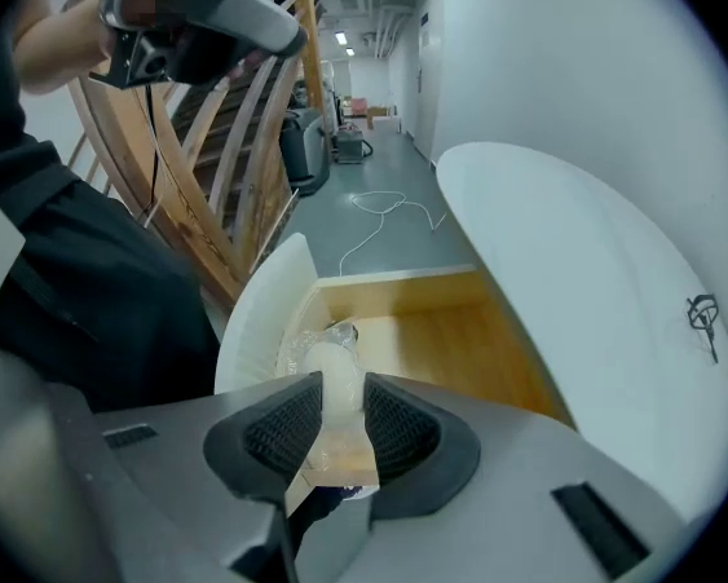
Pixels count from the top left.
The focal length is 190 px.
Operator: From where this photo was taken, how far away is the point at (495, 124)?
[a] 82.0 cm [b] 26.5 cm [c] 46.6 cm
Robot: [a]
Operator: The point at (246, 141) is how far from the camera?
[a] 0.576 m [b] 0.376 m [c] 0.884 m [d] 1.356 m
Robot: [c]
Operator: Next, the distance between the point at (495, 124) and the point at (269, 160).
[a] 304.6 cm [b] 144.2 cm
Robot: [b]
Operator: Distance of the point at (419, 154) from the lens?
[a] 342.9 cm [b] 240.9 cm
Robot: [b]
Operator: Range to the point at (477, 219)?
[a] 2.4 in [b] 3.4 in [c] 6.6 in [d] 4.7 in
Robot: [d]
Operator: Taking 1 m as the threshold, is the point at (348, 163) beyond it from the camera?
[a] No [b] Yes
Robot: [b]
